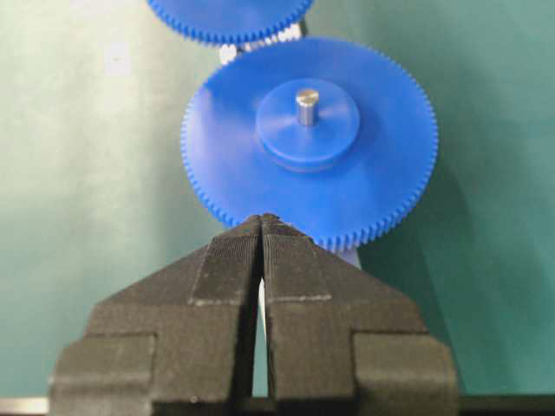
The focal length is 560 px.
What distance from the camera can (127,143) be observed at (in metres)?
0.404

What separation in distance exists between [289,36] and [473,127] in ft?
0.492

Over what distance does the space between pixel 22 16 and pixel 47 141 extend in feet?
0.452

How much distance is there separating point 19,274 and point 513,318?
0.306 m

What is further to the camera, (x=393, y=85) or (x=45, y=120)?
(x=45, y=120)

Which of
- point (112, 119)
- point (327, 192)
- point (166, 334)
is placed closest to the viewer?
point (166, 334)

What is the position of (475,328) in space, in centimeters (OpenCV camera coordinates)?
(11.8, 6.6, 32.8)

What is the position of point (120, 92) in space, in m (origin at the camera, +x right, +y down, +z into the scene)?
(-0.116, -0.094, 0.427)

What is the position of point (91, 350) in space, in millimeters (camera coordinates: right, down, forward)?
(-25, 19, 79)

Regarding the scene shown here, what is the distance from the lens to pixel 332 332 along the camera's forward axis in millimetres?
84

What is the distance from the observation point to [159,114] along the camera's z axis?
1.362ft

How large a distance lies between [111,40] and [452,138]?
0.276 metres

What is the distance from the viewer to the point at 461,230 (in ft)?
1.175

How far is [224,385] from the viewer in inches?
2.92

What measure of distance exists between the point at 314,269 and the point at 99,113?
0.349 m

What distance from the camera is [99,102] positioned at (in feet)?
1.390

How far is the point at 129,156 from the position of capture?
39.9 cm

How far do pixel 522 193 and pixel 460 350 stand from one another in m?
0.116

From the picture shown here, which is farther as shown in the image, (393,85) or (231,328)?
(393,85)

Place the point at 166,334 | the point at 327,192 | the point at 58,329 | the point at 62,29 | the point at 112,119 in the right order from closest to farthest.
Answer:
1. the point at 166,334
2. the point at 327,192
3. the point at 58,329
4. the point at 112,119
5. the point at 62,29

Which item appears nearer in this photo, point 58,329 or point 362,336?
point 362,336

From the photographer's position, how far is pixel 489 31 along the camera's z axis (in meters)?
0.434

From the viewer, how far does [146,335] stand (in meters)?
0.082
